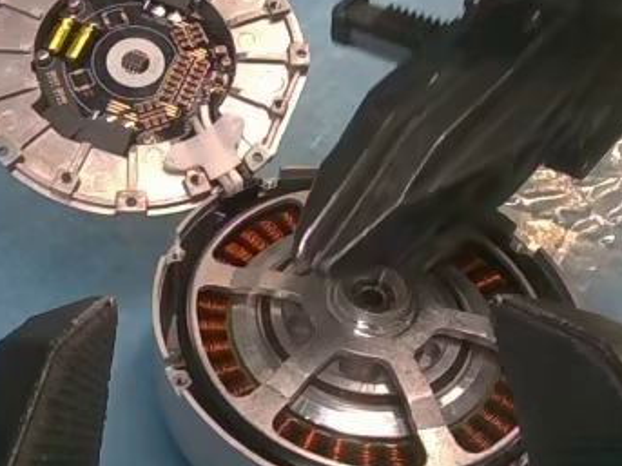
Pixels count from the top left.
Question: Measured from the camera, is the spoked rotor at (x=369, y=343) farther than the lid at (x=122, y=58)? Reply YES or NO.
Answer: NO

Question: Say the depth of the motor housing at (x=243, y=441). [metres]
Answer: 0.144 m

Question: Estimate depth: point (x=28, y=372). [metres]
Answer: 0.074 m

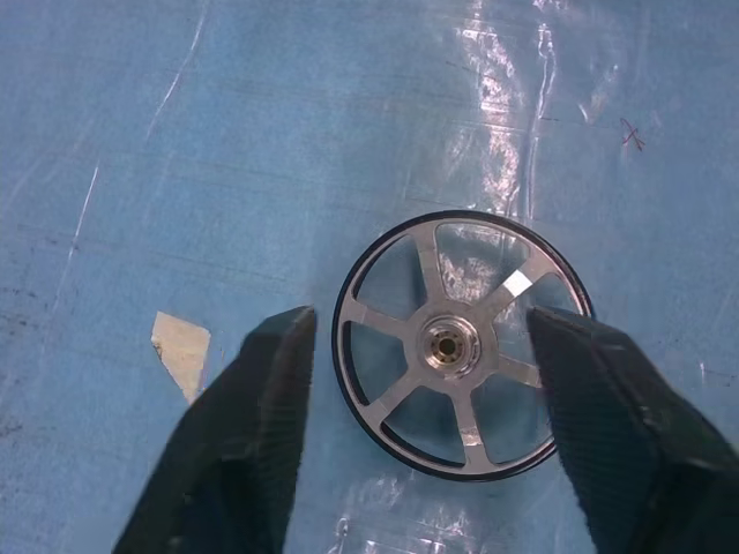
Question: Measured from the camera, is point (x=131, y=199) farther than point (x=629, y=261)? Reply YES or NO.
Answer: YES

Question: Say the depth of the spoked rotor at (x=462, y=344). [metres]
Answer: 0.144 m

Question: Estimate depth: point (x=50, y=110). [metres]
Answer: 0.199 m

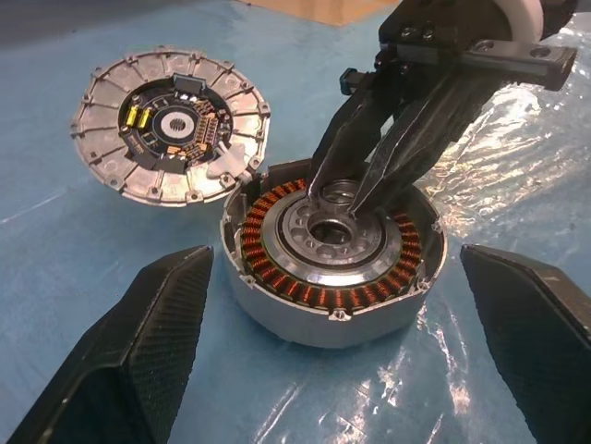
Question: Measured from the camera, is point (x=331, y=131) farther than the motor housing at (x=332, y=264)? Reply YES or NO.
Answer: YES

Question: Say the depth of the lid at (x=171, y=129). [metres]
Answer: 0.175 m

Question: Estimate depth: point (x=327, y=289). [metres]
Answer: 0.135 m

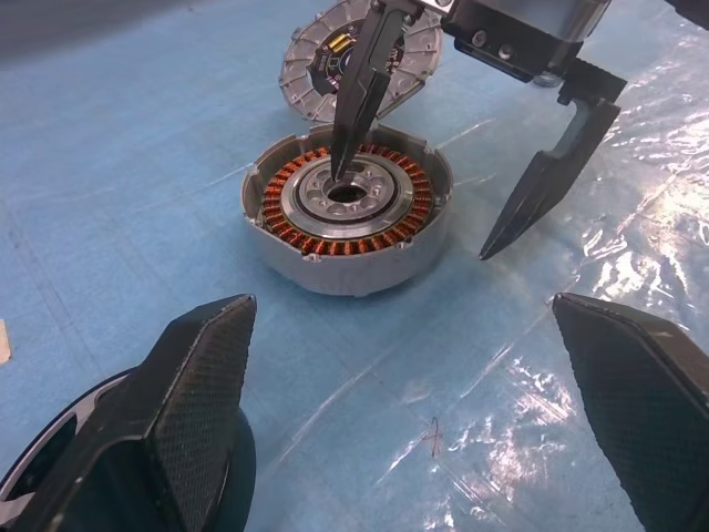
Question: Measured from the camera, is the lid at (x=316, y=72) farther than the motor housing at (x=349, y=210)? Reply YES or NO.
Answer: YES

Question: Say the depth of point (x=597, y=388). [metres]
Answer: 0.086 m

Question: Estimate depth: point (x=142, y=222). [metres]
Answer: 0.241 m

